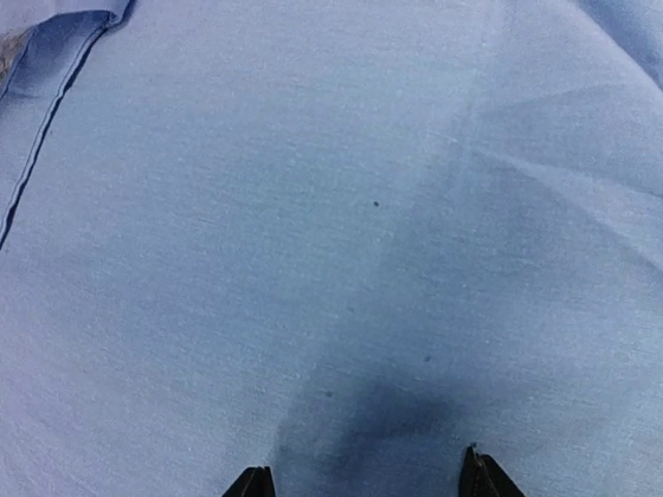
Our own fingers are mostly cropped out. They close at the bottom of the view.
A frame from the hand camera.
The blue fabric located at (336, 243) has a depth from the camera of 111mm.
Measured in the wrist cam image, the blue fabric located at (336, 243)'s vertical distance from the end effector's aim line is 48mm up.
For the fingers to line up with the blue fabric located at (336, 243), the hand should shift 7mm to the left.
